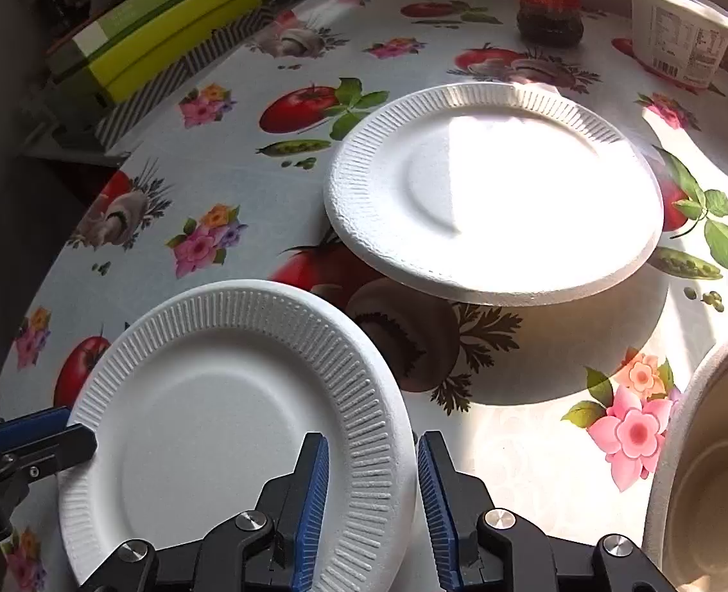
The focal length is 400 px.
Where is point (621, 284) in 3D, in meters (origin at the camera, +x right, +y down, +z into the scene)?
(0.118, -0.009, 0.154)

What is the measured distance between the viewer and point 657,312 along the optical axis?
14.3 cm

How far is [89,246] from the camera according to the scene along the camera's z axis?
26.8 cm

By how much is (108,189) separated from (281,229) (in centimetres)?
19.6

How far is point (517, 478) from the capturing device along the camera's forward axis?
0.408 ft

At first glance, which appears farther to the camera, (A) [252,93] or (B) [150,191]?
(A) [252,93]

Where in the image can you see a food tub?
(682, 28)

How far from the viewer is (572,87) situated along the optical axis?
0.798 feet

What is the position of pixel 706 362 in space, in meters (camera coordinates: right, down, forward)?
(0.098, 0.015, 0.080)

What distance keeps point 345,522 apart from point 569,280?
0.12m

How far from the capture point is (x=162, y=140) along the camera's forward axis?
30.5 centimetres

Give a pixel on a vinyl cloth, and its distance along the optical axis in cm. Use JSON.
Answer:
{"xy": [531, 439], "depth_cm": 13.1}

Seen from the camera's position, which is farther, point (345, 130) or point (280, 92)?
point (280, 92)

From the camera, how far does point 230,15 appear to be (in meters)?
0.43

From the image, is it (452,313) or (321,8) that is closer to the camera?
(452,313)

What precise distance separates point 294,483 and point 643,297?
0.16 metres

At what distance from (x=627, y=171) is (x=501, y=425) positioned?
152mm

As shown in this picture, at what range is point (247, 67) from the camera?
34.0cm

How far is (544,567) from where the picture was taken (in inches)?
2.17
